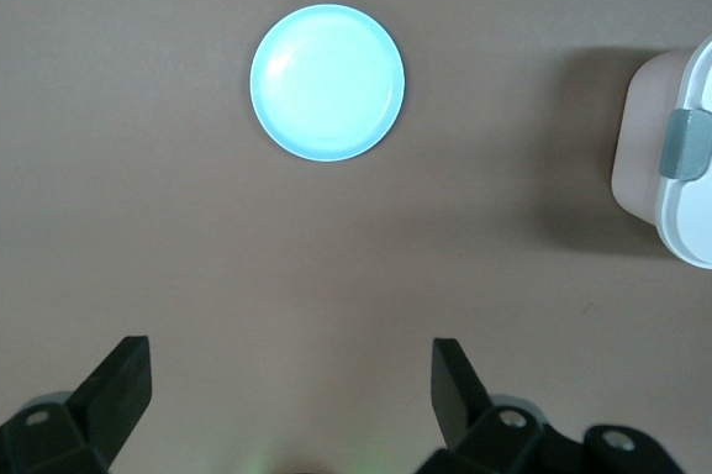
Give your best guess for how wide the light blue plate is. I'd say 185 mm.
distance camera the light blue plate Roughly 582 mm.
